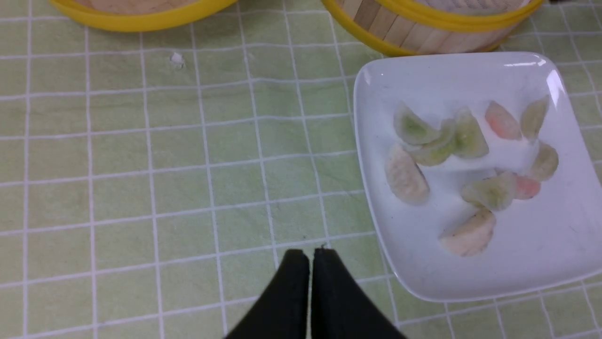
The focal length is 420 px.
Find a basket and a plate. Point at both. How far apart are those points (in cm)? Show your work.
Basket: at (406, 27), depth: about 41.6 cm
Plate: at (542, 254), depth: about 41.1 cm
Difference in the image plane: about 25.6 cm
Depth difference = 41.6 - 41.1 = 0.5 cm
Total distance = sqrt(difference in the image plane^2 + depth difference^2) = sqrt(25.6^2 + 0.5^2) = 25.6 cm
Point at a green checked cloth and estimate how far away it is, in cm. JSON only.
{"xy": [166, 186], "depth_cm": 37.1}
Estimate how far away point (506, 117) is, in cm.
44.2
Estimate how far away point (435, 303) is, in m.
0.379
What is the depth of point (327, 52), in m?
0.445
